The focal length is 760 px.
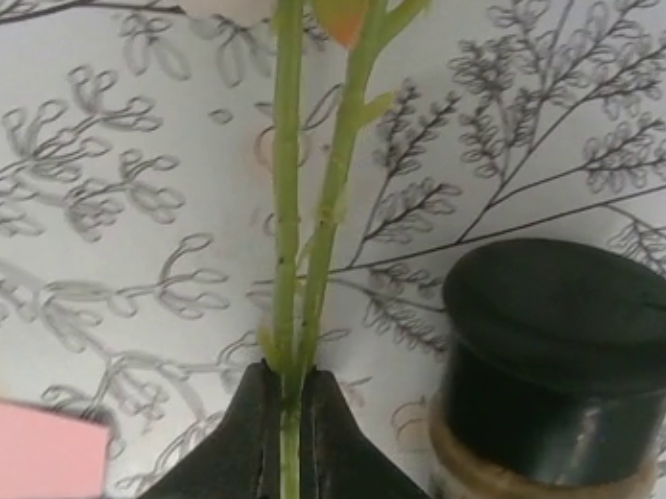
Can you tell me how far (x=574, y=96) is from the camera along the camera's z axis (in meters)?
0.131

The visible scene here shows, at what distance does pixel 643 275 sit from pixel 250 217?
0.068 m

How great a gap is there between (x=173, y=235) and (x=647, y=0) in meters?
0.089

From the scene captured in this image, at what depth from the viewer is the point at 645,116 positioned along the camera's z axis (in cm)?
13.3

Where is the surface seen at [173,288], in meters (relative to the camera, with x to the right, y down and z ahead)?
(-0.030, 0.008, 0.142)

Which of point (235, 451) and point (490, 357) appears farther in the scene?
point (490, 357)

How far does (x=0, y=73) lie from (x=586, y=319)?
10.1 cm

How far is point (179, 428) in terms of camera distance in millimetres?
156

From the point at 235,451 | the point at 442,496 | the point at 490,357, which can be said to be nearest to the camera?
the point at 235,451

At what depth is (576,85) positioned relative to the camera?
0.427 feet

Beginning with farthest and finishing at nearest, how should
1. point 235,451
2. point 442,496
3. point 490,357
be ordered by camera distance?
1. point 442,496
2. point 490,357
3. point 235,451

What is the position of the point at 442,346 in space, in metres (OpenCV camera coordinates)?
(0.022, 0.019, 0.151)

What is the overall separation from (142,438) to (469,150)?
0.089 metres

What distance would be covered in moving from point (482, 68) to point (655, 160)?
0.036 meters

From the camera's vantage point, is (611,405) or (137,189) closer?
(611,405)

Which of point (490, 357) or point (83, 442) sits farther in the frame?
point (83, 442)

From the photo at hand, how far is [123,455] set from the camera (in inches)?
6.24

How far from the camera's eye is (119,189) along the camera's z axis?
0.438 feet

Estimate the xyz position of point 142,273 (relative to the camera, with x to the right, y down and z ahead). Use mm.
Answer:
(-36, 5, 141)

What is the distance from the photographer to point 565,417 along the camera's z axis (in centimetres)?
11.3

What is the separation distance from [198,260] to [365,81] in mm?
45

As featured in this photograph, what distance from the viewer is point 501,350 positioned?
115mm

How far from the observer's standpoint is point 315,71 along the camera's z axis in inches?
4.99
